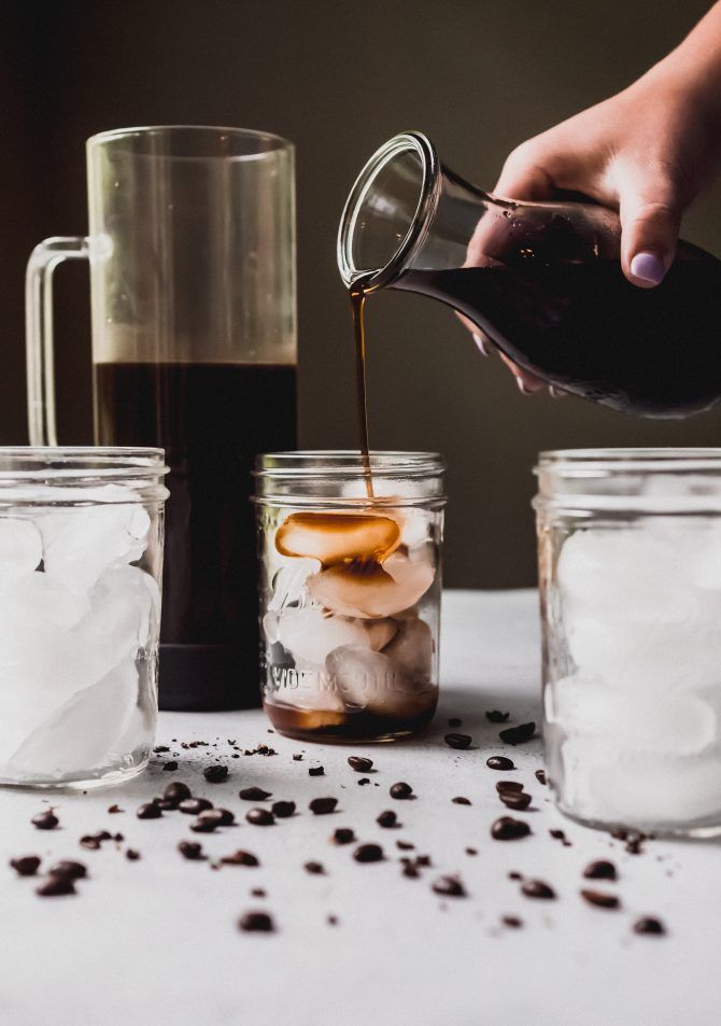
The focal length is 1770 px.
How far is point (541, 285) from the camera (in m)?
0.64
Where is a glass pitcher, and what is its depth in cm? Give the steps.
Location: (189, 363)
Endpoints: (172, 126), (211, 707)
Size in pixels = √((211 - 172)² + (707 - 126)²) = 582 px
Actual size ≈ 22.9 cm
Depth = focal length × actual size / size in pixels = 1770 × 22.9 / 582 = 69.6 cm
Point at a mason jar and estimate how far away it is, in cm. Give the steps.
Location: (350, 591)
Endpoints: (350, 453), (350, 740)
Size in pixels = 740 - 453 = 287 px
Actual size ≈ 10.3 cm
Depth = focal length × actual size / size in pixels = 1770 × 10.3 / 287 = 63.5 cm
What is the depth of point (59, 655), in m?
0.57
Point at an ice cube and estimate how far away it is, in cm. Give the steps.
Location: (86, 731)
Endpoints: (20, 777), (137, 692)
Size in pixels = √((137 - 20)² + (777 - 692)²) = 145 px
Actual size ≈ 4.7 cm
Depth = focal length × actual size / size in pixels = 1770 × 4.7 / 145 = 57.4 cm
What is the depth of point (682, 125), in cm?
71.0
